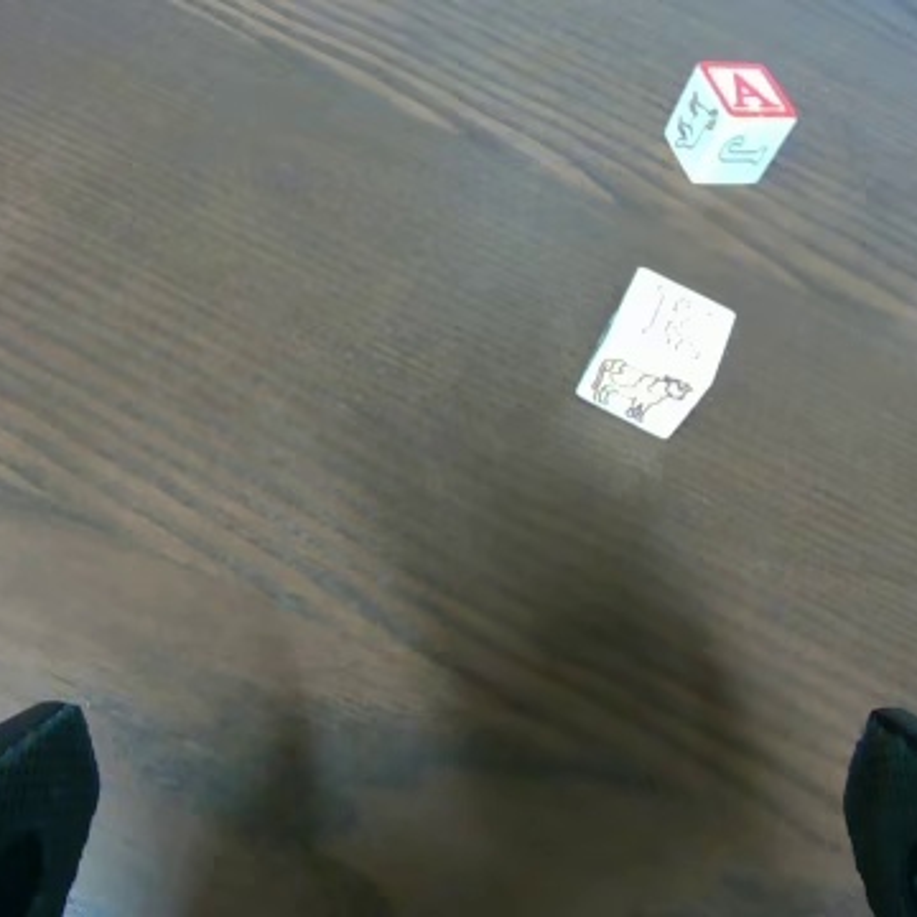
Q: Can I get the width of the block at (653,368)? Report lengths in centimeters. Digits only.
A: 3.1
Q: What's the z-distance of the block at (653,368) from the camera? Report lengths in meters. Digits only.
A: 0.219
